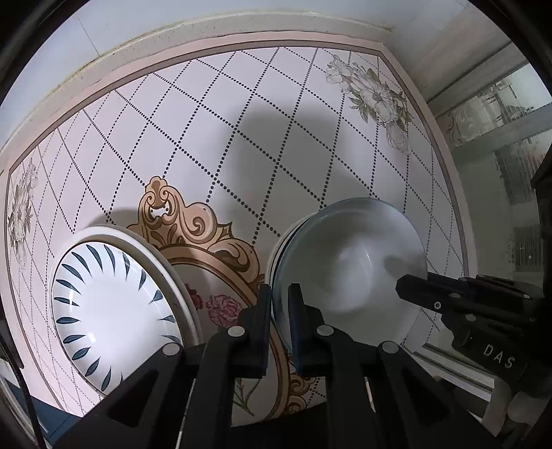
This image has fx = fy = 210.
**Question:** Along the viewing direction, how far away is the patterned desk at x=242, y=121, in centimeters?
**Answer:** approx. 20.0 centimeters

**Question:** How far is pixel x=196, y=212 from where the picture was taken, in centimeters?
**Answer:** approx. 18.7 centimeters

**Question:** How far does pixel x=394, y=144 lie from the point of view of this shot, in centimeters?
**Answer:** approx. 23.0 centimeters

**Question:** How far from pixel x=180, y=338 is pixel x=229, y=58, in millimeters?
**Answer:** approx. 325 millimeters

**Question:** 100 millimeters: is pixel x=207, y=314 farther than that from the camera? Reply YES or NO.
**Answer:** YES

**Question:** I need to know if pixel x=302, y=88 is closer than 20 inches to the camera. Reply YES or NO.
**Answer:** YES

